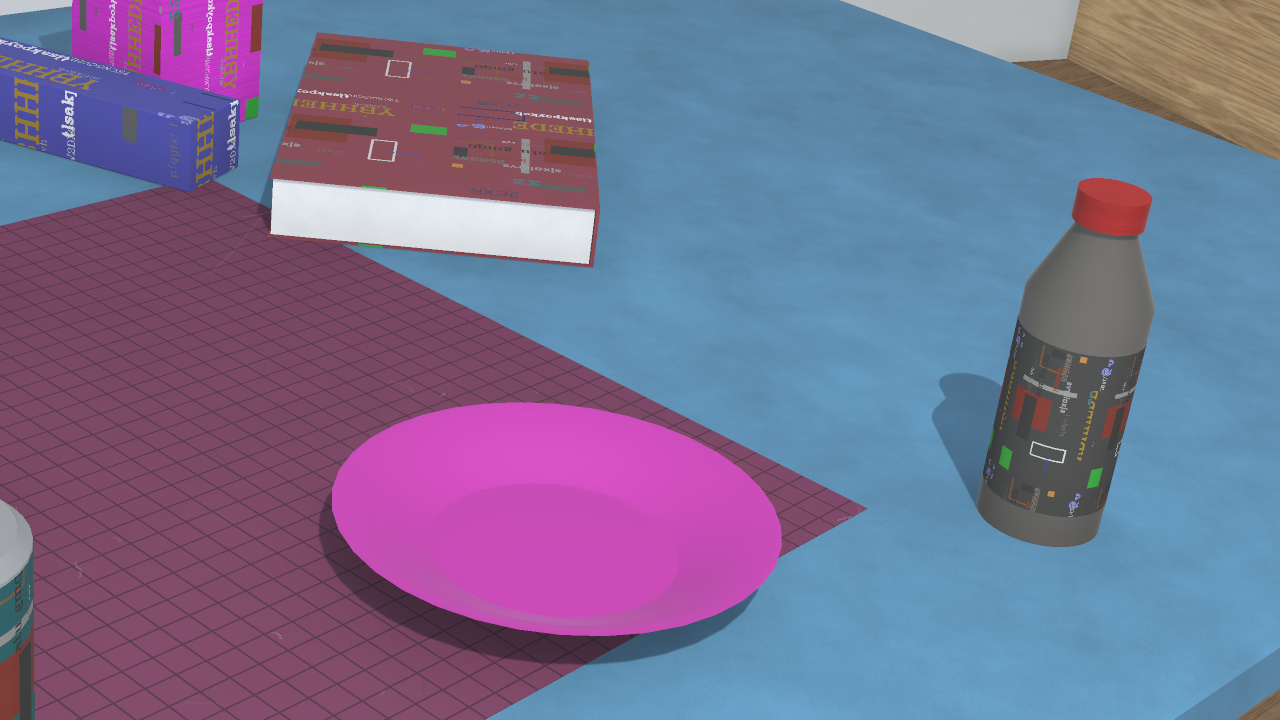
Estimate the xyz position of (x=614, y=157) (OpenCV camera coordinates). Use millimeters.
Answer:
(-15, -122, 1221)

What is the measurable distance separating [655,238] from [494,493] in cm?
31.3

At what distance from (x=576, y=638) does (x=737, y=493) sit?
0.361 ft

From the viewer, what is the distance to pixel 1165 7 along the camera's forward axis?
3977mm

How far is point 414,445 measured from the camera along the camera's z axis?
835mm

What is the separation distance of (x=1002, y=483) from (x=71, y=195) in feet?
1.70

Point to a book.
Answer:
(440, 152)

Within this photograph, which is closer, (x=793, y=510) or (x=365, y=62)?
(x=793, y=510)

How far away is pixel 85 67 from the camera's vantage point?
1.13 metres

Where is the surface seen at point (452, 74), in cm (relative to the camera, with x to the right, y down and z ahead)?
(-11.3, -17.1, 121.7)

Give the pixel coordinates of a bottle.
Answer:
(1071,373)

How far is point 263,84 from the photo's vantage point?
1.26 metres

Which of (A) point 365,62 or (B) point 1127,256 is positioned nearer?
(B) point 1127,256

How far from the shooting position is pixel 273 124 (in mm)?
1200

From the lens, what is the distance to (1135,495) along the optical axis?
35.89 inches

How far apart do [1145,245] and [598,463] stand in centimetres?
47.9

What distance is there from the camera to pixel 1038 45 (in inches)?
164.65

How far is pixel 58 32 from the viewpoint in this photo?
130.2 centimetres

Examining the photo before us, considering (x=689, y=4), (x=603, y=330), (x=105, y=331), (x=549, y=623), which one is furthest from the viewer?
(x=689, y=4)
